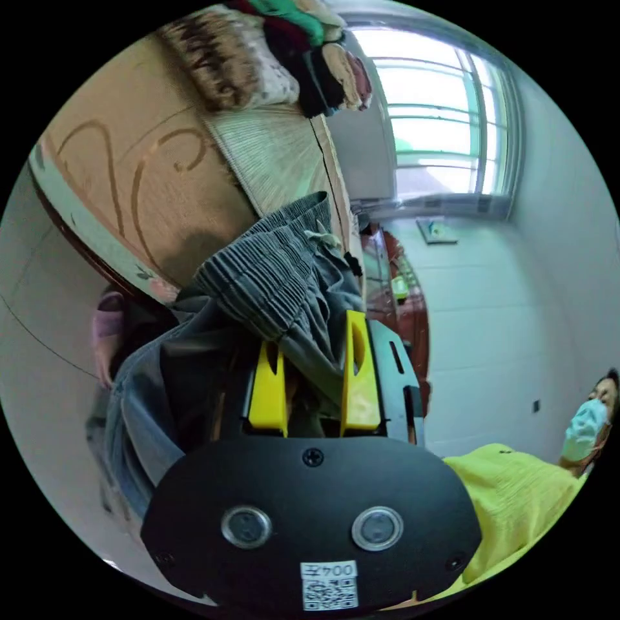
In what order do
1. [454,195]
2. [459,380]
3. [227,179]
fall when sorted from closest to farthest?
[227,179]
[459,380]
[454,195]

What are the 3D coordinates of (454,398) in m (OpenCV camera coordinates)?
(1.301, 0.758, 1.267)

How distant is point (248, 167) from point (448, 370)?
197.2 cm

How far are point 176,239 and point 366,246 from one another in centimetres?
223.9

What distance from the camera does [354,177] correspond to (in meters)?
2.087

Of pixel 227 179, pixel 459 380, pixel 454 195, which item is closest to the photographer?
pixel 227 179

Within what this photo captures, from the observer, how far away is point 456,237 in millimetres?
2022

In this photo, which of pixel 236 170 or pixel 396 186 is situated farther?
pixel 396 186

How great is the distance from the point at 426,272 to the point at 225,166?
7.790ft

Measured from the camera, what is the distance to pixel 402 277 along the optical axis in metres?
1.948

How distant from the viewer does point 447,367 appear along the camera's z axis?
1.421 m

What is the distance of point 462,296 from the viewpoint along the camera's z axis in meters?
1.656

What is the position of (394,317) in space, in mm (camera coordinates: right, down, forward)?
(748, 15, 1565)

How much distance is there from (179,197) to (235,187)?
62 mm

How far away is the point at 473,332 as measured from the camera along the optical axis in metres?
1.446

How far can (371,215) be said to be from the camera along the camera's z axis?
8.416ft

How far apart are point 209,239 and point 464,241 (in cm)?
307.4

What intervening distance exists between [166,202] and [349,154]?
2.653 meters

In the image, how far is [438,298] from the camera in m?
1.750

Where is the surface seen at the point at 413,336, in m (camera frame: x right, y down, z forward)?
(0.964, 0.201, 1.582)

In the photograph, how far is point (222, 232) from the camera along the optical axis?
186 mm

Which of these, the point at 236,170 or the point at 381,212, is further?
the point at 381,212

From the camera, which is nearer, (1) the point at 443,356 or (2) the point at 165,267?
(2) the point at 165,267
